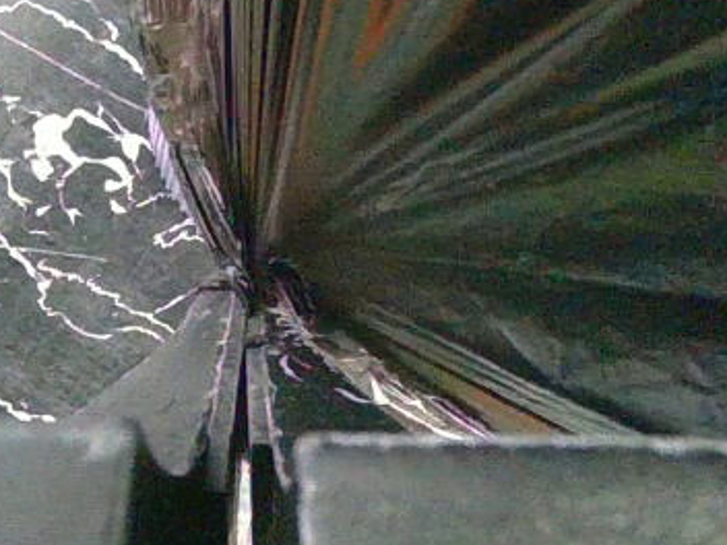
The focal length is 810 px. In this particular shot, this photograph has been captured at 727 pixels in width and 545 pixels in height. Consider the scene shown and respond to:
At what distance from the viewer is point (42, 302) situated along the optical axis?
278 mm

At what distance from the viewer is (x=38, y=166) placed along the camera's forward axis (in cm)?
28.1

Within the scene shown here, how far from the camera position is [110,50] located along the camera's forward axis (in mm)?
294

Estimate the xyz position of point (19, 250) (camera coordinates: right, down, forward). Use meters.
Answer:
(-0.123, -0.007, 0.277)

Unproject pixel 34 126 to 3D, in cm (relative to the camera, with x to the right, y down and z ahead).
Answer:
(-12.2, -5.3, 28.2)

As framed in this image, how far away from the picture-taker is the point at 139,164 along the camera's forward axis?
0.29 metres

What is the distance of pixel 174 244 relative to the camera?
0.30 metres

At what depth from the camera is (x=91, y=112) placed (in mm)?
290

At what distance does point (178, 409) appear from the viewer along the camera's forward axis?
82mm

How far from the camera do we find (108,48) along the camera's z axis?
0.964 feet

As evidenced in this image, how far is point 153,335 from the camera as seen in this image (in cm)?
29.0
